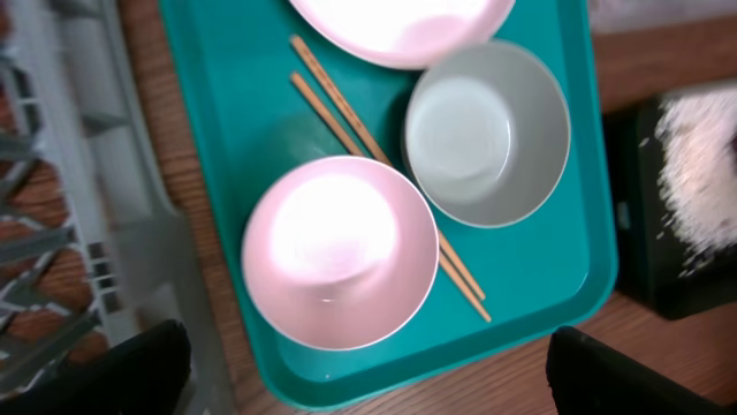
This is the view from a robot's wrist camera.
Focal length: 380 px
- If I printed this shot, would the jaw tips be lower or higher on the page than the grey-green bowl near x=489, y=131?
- lower
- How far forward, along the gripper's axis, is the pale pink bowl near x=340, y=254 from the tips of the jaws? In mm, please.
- 158 millimeters
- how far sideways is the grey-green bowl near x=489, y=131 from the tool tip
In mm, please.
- 92 millimeters right
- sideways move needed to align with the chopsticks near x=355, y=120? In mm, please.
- 10 millimeters left
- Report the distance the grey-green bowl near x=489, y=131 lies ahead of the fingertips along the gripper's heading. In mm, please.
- 210 millimeters
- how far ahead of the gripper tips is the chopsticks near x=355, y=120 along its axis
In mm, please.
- 193 millimeters
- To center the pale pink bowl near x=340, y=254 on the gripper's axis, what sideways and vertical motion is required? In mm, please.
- 21 millimeters left, 76 millimeters down
